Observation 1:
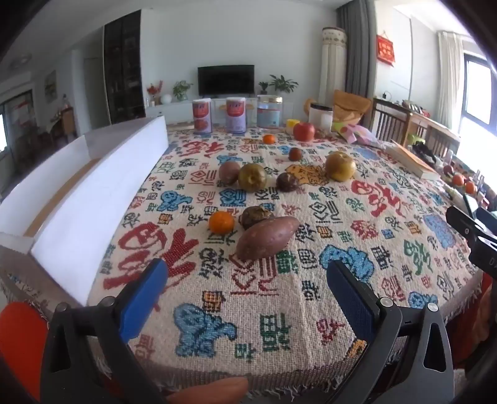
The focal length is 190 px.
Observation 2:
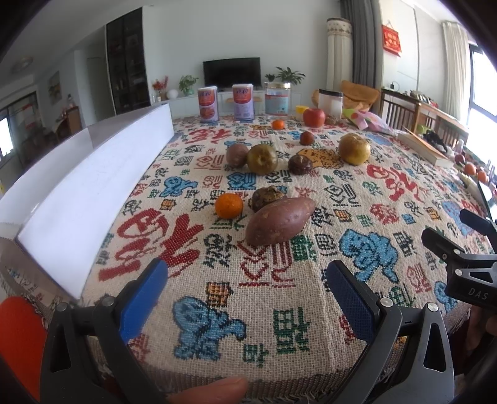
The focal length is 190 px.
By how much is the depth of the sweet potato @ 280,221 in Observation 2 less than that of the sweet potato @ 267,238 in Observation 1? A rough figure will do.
28 millimetres

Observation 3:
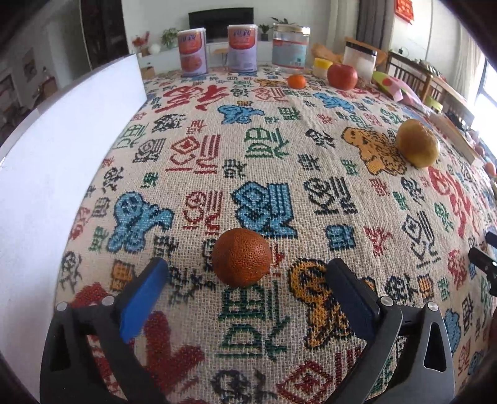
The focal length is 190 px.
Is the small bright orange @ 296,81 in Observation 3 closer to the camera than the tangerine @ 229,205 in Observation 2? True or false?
false

